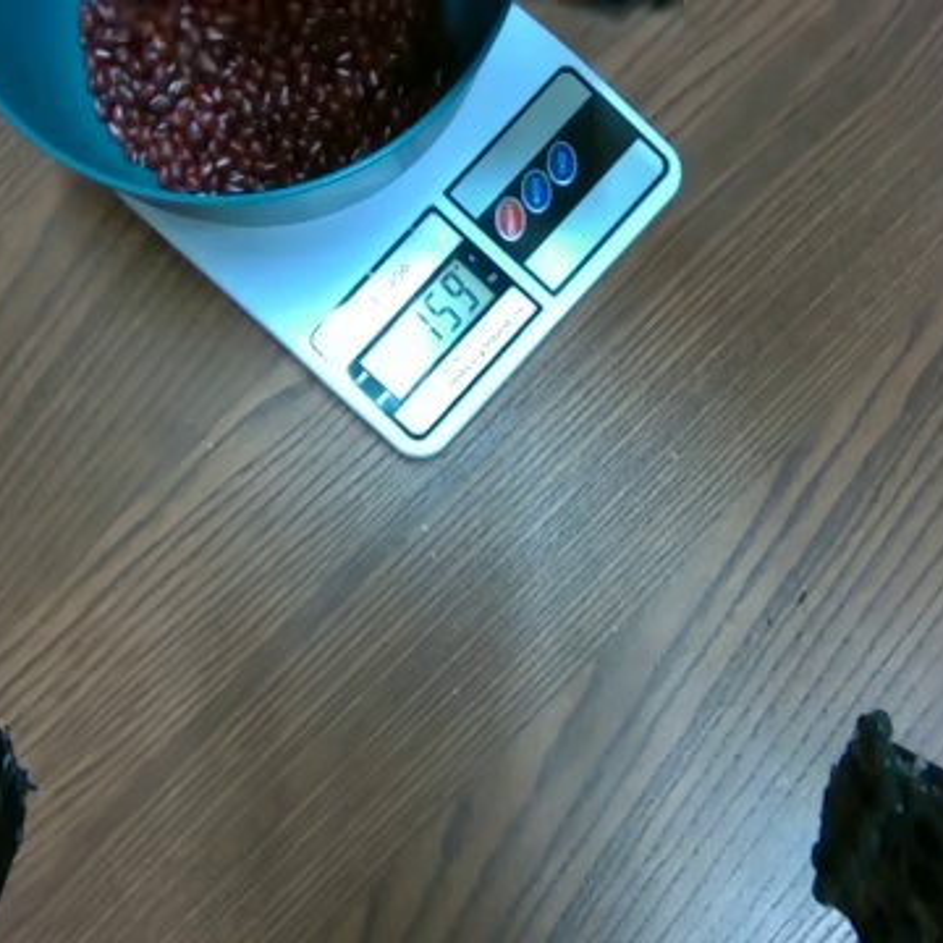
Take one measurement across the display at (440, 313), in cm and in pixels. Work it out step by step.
Actual span ≈ 5.3 cm
Edges: (378, 382), (475, 275)
Span in the image = √((475 - 378)² + (382 - 275)²) = 144 px
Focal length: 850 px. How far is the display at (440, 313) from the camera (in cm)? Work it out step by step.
Depth = focal length × actual span / span in the image = 850 × 5.3 / 144 = 31.3 cm
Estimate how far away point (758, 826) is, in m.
0.313
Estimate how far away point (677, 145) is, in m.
0.334
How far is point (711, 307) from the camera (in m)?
0.328
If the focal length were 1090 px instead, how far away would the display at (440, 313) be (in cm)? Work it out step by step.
Depth = focal length × actual span / span in the image = 1090 × 5.3 / 144 = 40.1 cm
